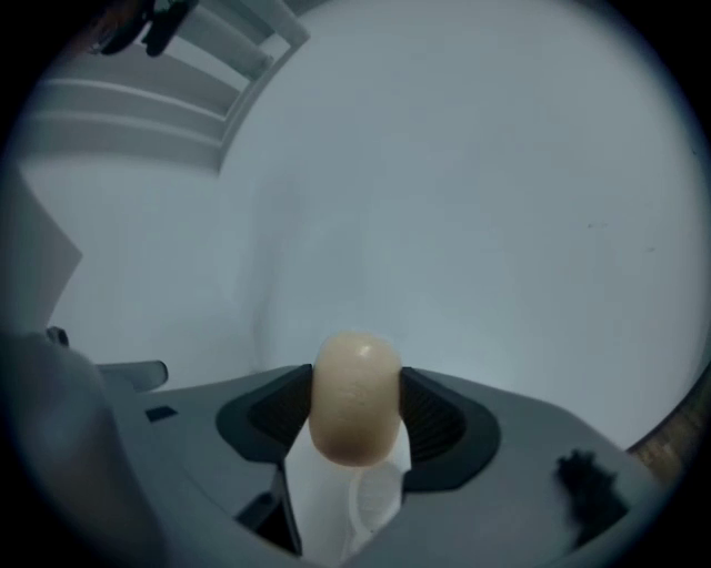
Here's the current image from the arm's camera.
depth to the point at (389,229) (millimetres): 296
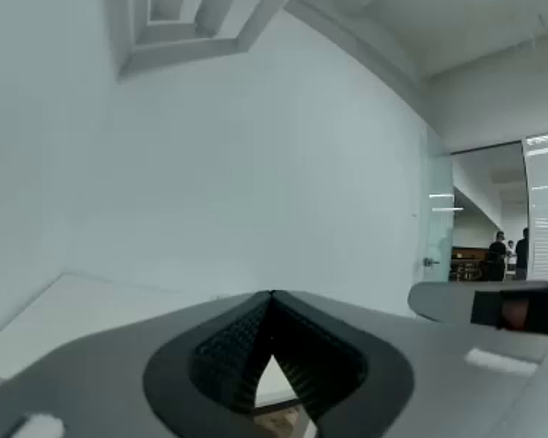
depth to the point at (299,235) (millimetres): 1165
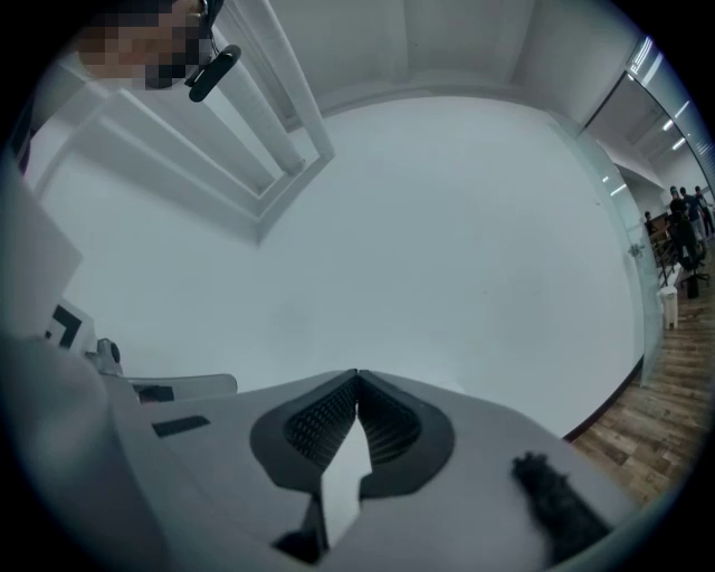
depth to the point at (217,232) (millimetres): 609
